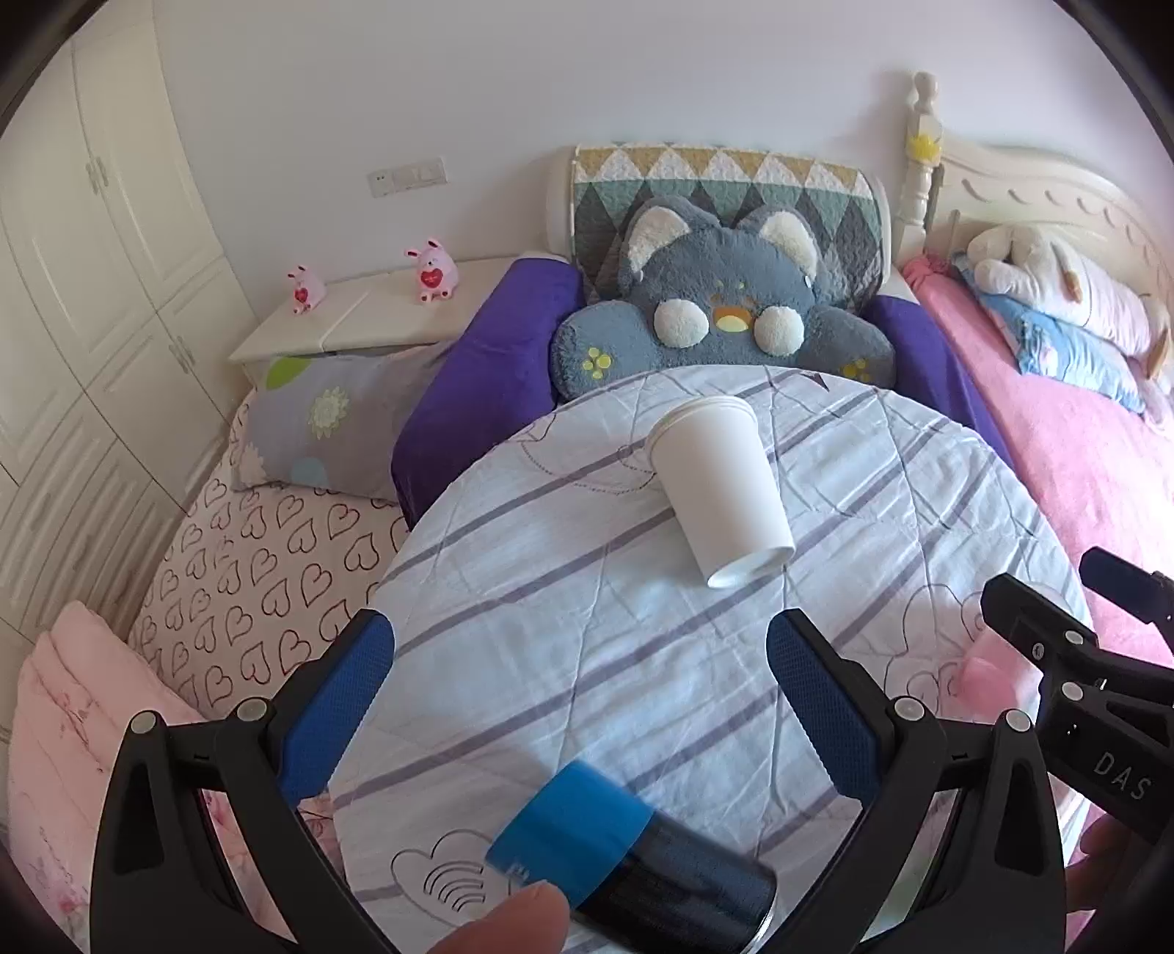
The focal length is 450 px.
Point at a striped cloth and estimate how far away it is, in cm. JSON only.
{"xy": [557, 645], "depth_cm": 23.8}
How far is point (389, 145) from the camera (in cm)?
90.7
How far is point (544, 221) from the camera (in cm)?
86.7
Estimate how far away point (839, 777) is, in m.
0.064
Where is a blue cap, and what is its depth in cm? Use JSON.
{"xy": [575, 832], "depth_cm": 13.0}
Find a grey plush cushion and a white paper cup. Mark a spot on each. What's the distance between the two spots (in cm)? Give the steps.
Grey plush cushion: at (722, 323), depth ≈ 73.7 cm
White paper cup: at (719, 492), depth ≈ 23.1 cm
Gap in the image plane ≈ 34.0 cm
Depth gap = 73.7 - 23.1 = 50.6 cm
Distance = sqrt(gap in the image plane^2 + depth gap^2) = sqrt(34.0^2 + 50.6^2) = 61.0 cm
